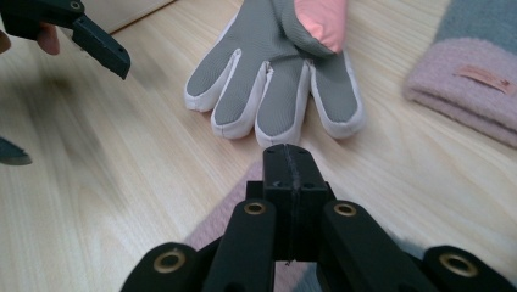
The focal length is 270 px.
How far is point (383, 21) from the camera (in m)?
0.22
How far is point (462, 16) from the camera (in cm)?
20.7
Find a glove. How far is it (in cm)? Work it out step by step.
Pixel: (251, 79)
Endpoints: (188, 81), (348, 62)
Span in pixels = √((348 − 188)² + (81 − 62)²) = 161 px
Real span ≈ 10.5 cm
Distance = focal length × real span / span in pixels = 270 × 10.5 / 161 = 17.6 cm
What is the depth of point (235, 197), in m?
0.16
